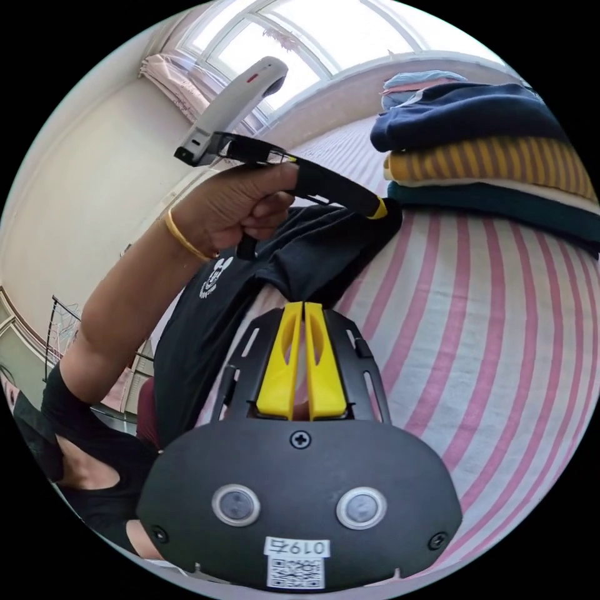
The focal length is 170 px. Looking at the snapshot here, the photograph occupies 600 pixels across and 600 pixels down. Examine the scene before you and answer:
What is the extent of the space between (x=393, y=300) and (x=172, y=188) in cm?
223.5

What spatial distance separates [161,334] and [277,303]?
0.702m

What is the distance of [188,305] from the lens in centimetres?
51.8

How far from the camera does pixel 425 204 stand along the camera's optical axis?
0.530ft

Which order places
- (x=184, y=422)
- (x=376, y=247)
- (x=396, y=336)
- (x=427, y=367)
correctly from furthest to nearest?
(x=184, y=422) > (x=376, y=247) > (x=396, y=336) > (x=427, y=367)

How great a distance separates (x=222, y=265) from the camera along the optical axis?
1.580ft

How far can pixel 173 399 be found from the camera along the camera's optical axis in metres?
0.293

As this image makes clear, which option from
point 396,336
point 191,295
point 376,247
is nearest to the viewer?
point 396,336

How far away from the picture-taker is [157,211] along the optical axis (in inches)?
49.93

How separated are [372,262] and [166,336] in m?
0.720

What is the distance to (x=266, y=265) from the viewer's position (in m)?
0.302

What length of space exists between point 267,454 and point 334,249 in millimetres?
225

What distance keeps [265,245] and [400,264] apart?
27.9cm

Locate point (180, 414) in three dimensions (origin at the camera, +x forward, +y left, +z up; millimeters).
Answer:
(252, 239, -214)

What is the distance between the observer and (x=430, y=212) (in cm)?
17.3

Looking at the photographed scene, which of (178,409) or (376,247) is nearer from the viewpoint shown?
(376,247)

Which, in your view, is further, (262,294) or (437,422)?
(262,294)

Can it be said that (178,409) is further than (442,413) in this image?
Yes

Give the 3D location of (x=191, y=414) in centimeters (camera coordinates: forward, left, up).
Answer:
(22.5, 18.7, -18.5)

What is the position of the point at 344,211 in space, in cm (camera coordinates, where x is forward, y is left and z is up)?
(24.7, -6.6, 14.5)

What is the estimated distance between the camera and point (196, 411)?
8.92 inches

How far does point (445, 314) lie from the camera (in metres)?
0.114

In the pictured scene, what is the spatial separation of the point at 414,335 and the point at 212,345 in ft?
1.023
